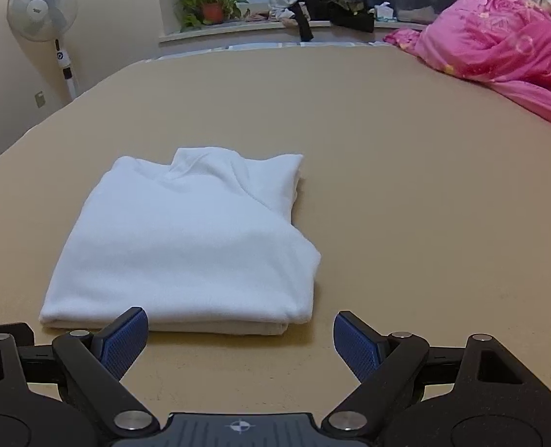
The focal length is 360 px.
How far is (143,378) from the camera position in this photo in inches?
11.62

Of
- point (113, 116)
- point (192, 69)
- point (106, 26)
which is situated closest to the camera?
point (113, 116)

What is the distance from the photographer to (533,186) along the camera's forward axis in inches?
20.45

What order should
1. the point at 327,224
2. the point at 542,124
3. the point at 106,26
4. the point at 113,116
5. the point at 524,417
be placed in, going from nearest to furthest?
the point at 524,417 → the point at 327,224 → the point at 542,124 → the point at 113,116 → the point at 106,26

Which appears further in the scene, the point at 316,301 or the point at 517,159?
the point at 517,159

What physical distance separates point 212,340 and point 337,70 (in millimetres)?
1017

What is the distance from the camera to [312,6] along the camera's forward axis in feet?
6.34

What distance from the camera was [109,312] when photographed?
31.2 centimetres

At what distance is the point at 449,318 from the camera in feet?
1.07

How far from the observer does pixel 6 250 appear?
462 mm

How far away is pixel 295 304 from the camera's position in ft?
1.06

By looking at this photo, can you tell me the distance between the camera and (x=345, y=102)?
2.746 feet

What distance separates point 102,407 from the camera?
0.190 ft

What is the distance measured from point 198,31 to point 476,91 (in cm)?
170.8

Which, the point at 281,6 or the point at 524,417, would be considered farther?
the point at 281,6

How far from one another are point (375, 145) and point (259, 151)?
211 millimetres

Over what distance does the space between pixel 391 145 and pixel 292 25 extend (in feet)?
5.42

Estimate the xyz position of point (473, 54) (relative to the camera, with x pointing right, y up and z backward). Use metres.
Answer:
(0.624, 0.524, -0.939)

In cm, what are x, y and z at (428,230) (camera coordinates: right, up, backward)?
(19.5, -0.8, -44.2)

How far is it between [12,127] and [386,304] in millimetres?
2229

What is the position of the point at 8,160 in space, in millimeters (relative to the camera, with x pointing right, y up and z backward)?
(-697, 170, -771)

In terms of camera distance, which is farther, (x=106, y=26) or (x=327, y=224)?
(x=106, y=26)

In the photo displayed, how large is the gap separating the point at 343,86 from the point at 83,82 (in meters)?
1.91
